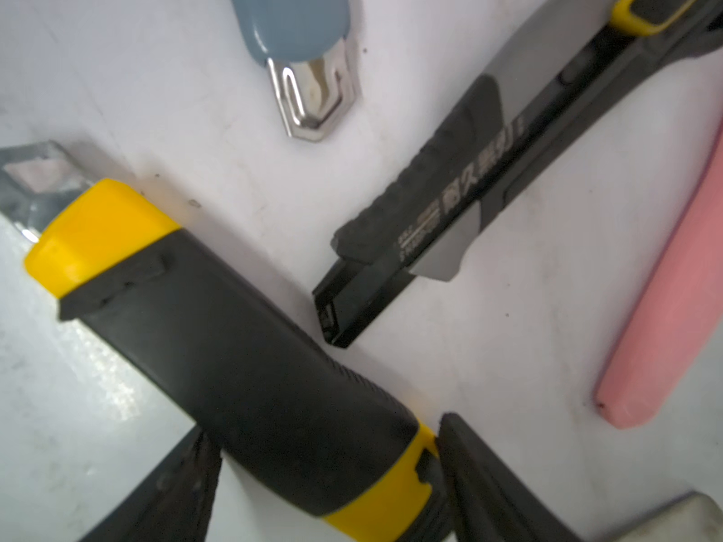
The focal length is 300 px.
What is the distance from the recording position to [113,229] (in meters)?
0.06

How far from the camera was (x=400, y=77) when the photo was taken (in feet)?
0.29

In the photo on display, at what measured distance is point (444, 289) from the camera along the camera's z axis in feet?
0.35

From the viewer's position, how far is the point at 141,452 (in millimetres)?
88

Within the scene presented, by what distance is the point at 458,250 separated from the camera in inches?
3.56

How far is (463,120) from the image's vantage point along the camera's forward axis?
0.255ft

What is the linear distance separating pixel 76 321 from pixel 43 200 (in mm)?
31

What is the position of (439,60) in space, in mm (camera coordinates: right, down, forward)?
(22, -58, 91)

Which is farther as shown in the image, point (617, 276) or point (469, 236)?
point (617, 276)

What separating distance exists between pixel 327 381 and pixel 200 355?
0.110ft

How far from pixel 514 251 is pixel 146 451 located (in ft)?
0.44

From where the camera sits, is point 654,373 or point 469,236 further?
point 654,373

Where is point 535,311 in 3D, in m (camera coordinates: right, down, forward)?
(0.063, 0.014, 0.121)

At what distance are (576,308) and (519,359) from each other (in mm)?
29

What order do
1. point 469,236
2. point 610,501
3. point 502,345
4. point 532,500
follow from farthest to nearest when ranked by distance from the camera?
point 610,501
point 502,345
point 469,236
point 532,500

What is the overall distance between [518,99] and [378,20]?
42 millimetres

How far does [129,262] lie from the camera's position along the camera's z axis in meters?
0.06

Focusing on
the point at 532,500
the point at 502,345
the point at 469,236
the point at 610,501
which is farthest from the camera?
the point at 610,501

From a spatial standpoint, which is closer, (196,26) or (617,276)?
(196,26)

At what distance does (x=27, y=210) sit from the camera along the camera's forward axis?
0.06 m

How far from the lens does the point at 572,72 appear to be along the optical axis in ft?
0.28

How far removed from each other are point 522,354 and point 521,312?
16 millimetres

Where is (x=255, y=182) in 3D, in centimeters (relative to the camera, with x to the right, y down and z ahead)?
(-3.0, -2.3, 8.2)
